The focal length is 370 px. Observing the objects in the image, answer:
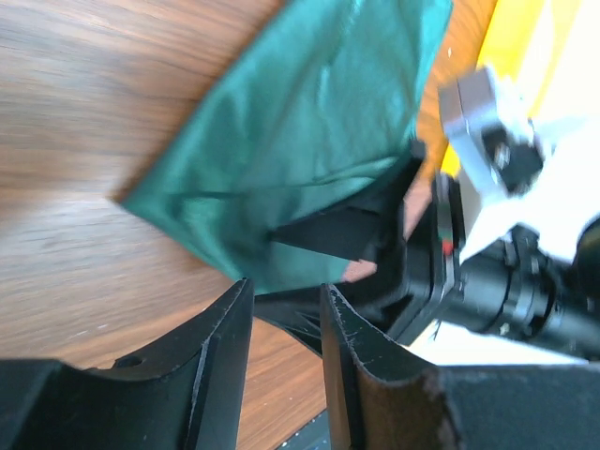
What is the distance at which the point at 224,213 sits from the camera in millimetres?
243

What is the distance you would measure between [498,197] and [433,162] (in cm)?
37.0

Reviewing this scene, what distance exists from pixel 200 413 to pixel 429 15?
39.0 centimetres

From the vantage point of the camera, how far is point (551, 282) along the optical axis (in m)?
0.19

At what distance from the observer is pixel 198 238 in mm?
229

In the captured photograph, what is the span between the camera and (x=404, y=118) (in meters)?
0.38

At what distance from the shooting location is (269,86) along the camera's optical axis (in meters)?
0.23

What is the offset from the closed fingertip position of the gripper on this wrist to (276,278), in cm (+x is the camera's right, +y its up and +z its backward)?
(-1.7, -1.8, -15.6)

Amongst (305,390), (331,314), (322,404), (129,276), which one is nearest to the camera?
(331,314)

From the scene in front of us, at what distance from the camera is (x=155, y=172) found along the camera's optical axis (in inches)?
7.65

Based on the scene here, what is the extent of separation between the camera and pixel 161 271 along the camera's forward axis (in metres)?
0.22

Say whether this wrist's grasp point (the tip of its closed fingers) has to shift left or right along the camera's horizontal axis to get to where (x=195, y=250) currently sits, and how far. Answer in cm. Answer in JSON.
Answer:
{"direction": "left", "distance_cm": 6.2}

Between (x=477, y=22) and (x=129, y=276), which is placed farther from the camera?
(x=477, y=22)

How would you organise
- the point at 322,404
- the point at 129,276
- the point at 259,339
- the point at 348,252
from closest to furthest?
the point at 129,276 → the point at 348,252 → the point at 259,339 → the point at 322,404

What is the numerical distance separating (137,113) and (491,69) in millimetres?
162

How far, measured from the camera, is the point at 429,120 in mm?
443

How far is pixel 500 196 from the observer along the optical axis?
14.9 cm

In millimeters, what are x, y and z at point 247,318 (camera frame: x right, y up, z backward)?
(-20, -31, -127)

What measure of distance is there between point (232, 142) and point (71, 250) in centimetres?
10.5

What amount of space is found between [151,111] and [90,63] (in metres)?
0.03

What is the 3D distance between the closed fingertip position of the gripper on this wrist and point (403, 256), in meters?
0.06

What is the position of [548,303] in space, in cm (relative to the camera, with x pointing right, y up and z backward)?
(12.8, -4.0, -19.0)

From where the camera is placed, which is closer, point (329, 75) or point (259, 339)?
point (329, 75)

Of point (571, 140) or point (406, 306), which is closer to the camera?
point (571, 140)

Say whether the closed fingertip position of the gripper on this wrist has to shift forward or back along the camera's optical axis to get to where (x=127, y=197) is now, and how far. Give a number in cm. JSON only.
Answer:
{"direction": "forward", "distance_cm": 3.9}

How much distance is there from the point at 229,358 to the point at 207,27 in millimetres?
170

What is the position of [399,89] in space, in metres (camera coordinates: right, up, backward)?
(0.091, 0.135, -0.355)
